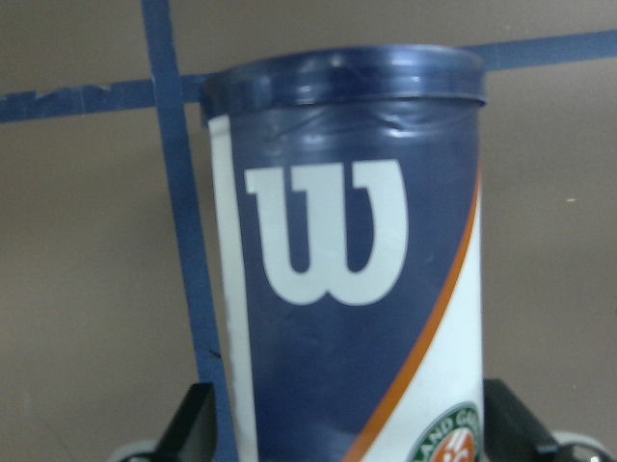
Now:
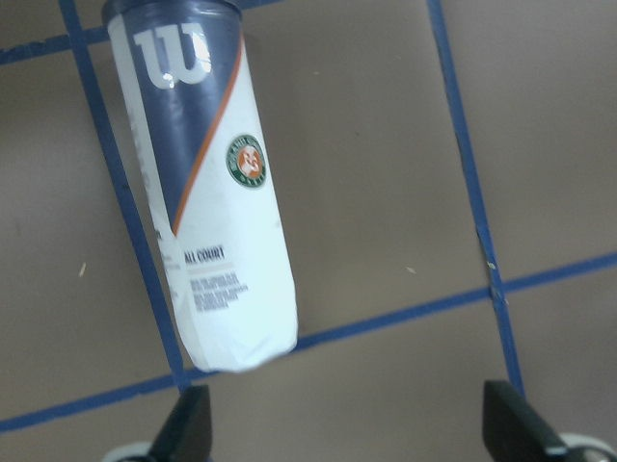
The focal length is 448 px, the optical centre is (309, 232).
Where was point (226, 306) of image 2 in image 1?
out of view
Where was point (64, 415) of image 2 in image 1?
out of view
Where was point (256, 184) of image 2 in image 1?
out of view
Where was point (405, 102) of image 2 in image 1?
out of view
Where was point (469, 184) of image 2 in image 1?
out of view
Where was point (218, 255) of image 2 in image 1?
out of view
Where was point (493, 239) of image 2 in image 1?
out of view
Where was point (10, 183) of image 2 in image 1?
out of view
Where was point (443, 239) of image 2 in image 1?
out of view
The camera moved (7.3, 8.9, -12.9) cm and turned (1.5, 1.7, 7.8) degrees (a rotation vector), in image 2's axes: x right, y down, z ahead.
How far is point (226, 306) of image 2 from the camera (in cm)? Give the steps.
Same point in image 1: out of view, so can't triangulate
Depth by eye ≈ 24.2 cm
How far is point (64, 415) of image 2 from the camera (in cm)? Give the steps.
Same point in image 1: out of view, so can't triangulate
Depth by eye ≈ 31.2 cm
